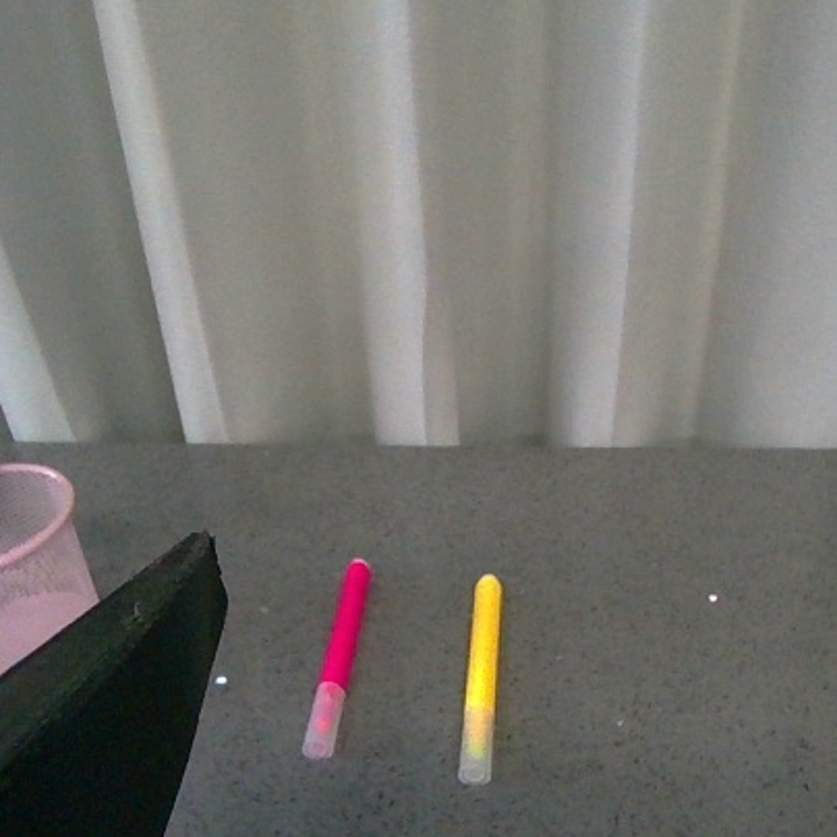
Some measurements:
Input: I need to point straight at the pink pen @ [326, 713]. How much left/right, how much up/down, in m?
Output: 0.088 m left and 0.293 m down, roughly.
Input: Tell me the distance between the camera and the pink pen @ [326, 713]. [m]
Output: I'd estimate 0.423 m.
